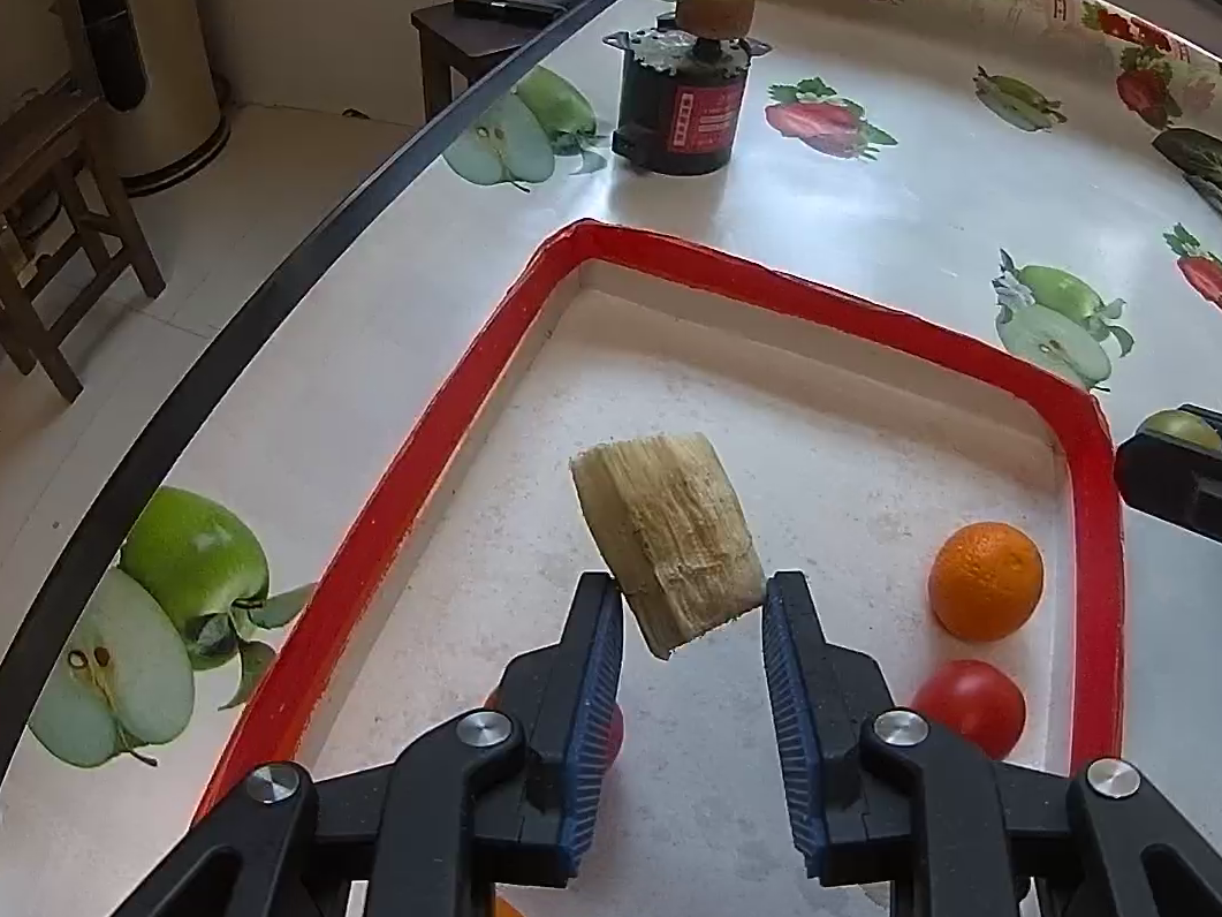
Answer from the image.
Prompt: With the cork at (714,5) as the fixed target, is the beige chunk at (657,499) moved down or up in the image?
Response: up

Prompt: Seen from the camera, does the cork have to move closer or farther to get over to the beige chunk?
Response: closer

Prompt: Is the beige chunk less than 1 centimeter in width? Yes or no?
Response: No

